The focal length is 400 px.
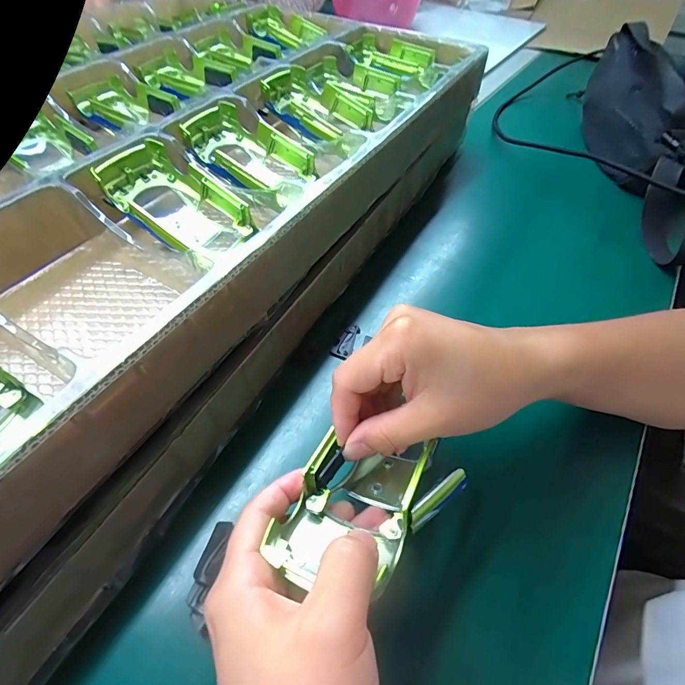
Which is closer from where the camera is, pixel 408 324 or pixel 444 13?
pixel 408 324

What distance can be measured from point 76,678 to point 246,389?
16.4cm

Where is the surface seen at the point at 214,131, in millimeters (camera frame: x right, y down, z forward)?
(-104, -172, 322)

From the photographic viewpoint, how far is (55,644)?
176mm

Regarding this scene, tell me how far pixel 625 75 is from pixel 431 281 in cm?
41.4

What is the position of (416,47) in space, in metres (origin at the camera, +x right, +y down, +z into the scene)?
(0.081, -0.324, 0.436)

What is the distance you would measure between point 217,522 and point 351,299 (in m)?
0.195

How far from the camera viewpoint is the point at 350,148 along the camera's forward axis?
1.106 ft

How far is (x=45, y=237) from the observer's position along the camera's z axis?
0.257 metres

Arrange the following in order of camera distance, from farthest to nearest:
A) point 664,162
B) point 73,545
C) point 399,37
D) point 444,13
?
1. point 444,13
2. point 399,37
3. point 664,162
4. point 73,545

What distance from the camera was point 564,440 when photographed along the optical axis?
0.255 metres

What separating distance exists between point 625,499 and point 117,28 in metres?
0.708

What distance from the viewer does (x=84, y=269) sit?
265 millimetres

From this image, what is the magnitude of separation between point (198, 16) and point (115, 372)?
533 mm

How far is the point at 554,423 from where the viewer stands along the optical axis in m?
0.255

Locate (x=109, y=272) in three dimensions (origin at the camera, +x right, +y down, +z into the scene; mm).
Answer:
(-155, -46, 264)

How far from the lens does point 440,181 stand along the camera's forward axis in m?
0.450

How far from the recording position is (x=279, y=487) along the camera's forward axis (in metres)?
0.188

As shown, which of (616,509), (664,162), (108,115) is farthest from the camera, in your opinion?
(664,162)

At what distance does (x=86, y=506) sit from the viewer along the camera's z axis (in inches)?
7.05

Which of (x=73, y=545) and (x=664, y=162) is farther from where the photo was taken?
(x=664, y=162)

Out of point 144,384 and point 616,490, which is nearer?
point 144,384

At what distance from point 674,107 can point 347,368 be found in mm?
490
